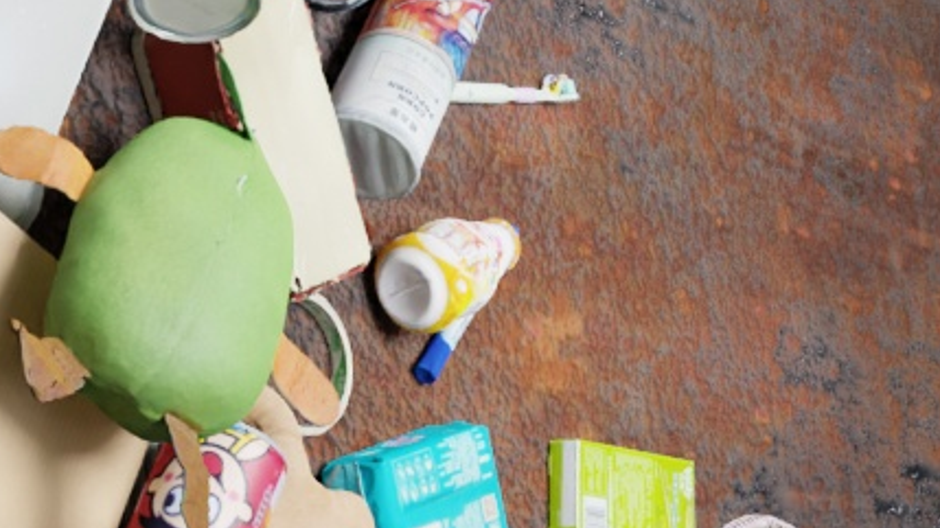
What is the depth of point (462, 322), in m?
1.292
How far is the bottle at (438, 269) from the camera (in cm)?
125.2
